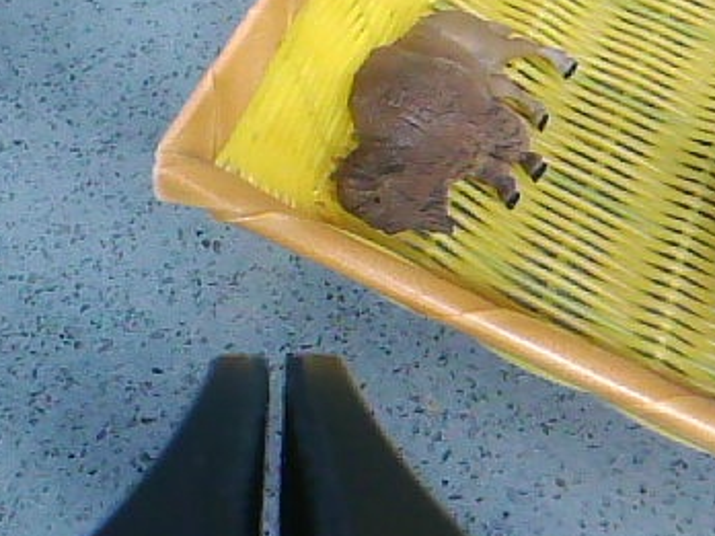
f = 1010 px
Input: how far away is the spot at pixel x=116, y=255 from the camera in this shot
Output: 308 mm
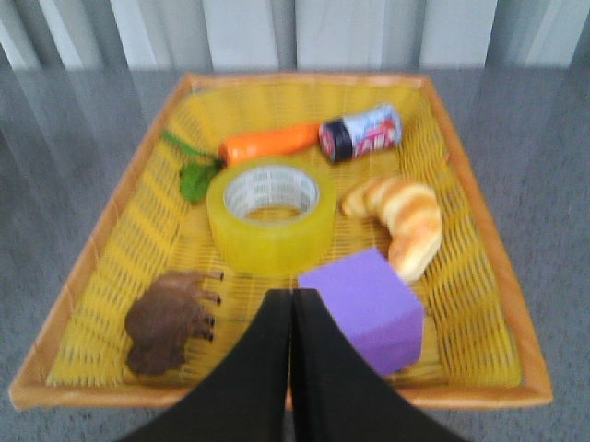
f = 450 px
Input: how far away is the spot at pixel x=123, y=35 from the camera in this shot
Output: 655 mm
